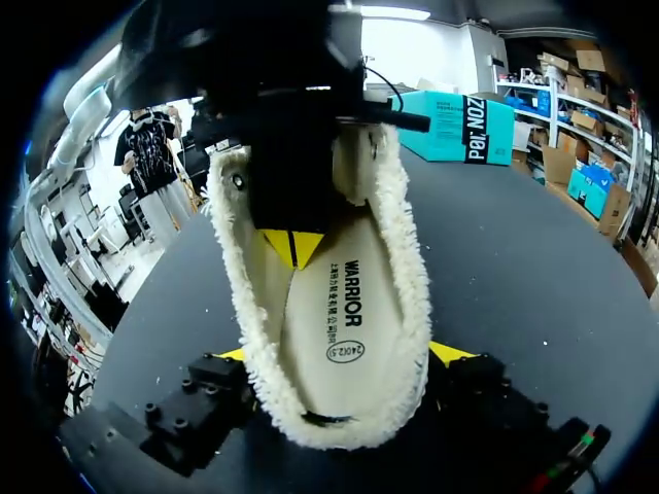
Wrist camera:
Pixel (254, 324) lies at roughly 75 millimetres from the camera.
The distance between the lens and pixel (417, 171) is 329 millimetres.
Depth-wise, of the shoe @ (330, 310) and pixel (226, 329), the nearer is the shoe @ (330, 310).
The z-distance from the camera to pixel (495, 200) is 230 millimetres.
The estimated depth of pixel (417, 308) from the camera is 69 millimetres.
